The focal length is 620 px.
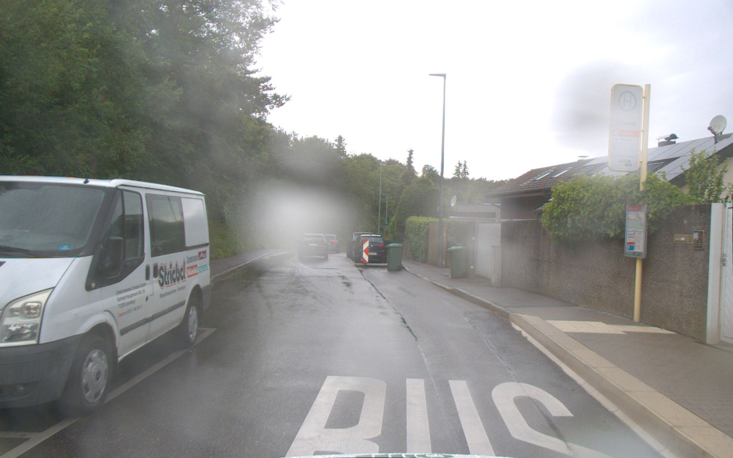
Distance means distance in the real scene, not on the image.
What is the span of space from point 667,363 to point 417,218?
26346 mm

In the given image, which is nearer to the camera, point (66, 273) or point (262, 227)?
point (66, 273)

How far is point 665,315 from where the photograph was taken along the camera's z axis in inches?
374

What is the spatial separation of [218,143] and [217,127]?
1848 millimetres

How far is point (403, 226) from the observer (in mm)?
38601

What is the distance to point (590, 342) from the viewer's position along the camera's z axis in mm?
7793

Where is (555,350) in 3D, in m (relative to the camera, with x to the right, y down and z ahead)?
(2.39, 1.56, 8.04)

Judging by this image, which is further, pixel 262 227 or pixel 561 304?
pixel 262 227

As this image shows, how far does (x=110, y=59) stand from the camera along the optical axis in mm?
11045

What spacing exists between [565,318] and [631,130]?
10.0 ft

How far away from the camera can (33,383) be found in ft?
14.2

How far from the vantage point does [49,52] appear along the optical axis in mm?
7725

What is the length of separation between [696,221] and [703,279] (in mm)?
809

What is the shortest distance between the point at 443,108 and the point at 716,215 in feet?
60.5

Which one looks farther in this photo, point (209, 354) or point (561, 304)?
point (561, 304)

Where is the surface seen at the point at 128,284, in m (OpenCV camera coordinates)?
(-2.23, 0.52, 5.65)

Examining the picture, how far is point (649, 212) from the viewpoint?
9.74 m

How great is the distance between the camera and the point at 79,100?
10.6 metres

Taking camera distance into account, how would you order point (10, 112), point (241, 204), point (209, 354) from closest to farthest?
point (209, 354) → point (10, 112) → point (241, 204)

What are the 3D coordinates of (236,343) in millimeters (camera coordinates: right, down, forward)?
(-1847, 1526, 8376)

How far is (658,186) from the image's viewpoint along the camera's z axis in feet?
32.0

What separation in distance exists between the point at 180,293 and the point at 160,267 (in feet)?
2.46

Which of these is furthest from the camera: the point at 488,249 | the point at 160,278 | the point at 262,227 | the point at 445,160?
the point at 262,227
